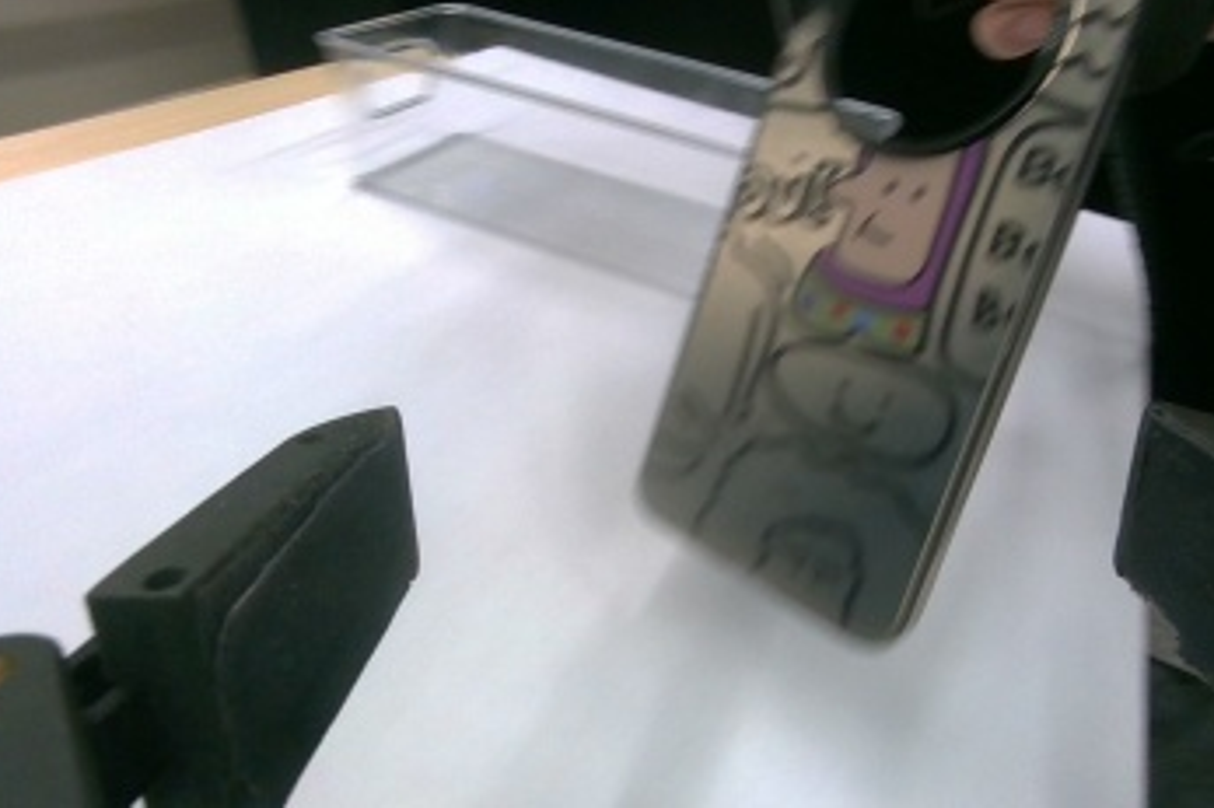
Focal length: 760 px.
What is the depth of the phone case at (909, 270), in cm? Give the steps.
Real size ≈ 7.2 cm
Opposite edges: (733, 207), (1033, 315)
Apparent size = √((1033 - 733)² + (315 - 207)²) = 319 px
Depth = focal length × real size / apparent size = 760 × 7.2 / 319 = 17.2 cm
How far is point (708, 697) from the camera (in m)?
0.193
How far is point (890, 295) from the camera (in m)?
0.161
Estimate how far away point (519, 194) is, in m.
0.398
